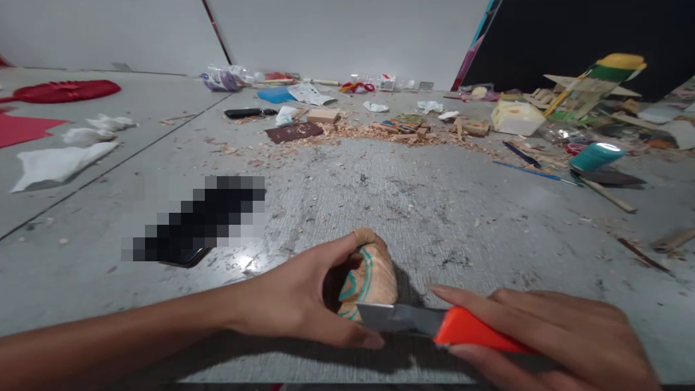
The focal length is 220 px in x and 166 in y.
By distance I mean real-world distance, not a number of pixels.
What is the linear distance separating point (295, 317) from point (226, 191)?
0.938ft

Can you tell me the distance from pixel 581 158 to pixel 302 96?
74.9 cm

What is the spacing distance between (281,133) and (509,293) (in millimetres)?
521

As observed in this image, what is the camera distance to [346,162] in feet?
1.380

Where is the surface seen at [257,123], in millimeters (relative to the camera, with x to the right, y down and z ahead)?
(-216, -232, 543)

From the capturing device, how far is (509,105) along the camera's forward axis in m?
0.541

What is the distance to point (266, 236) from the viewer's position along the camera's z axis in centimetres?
28.8

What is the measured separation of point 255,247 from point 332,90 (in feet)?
2.490

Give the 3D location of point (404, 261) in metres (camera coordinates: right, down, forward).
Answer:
(0.069, 0.108, 0.257)

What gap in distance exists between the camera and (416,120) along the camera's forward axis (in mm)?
557

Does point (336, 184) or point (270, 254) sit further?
point (336, 184)

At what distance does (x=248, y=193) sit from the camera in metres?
0.350

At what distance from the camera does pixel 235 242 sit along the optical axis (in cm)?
28.1

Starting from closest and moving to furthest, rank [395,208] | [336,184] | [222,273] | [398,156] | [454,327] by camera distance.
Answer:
[454,327]
[222,273]
[395,208]
[336,184]
[398,156]

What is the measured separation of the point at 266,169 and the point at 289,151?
8.1 centimetres

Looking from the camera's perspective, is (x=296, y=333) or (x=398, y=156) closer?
(x=296, y=333)

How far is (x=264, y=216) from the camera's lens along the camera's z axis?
12.37 inches

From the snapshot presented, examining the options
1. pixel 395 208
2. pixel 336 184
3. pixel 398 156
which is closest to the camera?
pixel 395 208

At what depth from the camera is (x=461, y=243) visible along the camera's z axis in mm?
276

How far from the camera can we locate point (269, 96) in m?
0.659

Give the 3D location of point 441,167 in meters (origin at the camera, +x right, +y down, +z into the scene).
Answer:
(0.186, -0.075, 0.413)

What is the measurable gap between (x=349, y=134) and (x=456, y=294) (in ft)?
1.536
